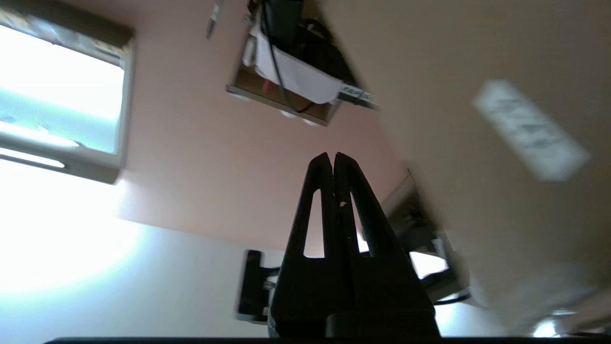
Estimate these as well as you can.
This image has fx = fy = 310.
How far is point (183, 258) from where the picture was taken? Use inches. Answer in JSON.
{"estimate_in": 70.6}
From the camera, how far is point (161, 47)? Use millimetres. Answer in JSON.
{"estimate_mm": 1194}
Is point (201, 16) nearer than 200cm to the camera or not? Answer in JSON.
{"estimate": true}
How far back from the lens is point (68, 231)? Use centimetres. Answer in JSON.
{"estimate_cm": 158.9}
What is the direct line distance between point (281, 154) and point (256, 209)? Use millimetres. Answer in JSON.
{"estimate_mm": 416}
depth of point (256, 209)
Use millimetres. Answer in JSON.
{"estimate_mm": 1807}
